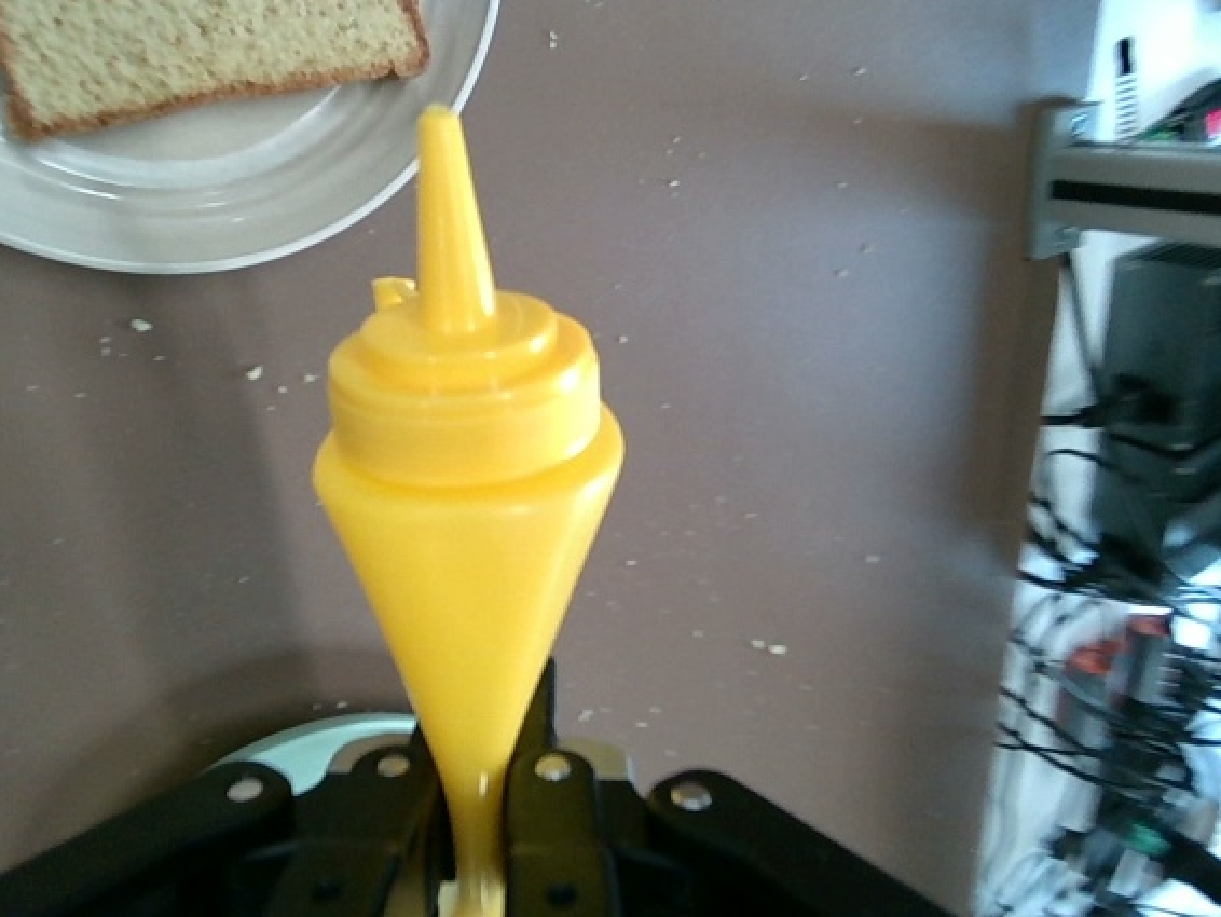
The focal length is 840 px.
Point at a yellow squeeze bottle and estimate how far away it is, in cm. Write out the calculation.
Pixel: (471, 454)
Opposite edges: (313, 476), (588, 548)
Size in pixels = √((588 − 313)² + (548 − 476)²) = 284 px
Actual size ≈ 3.7 cm
Depth = focal length × actual size / size in pixels = 840 × 3.7 / 284 = 10.9 cm
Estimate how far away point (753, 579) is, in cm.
43.9
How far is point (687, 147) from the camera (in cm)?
34.0
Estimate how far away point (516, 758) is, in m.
0.122
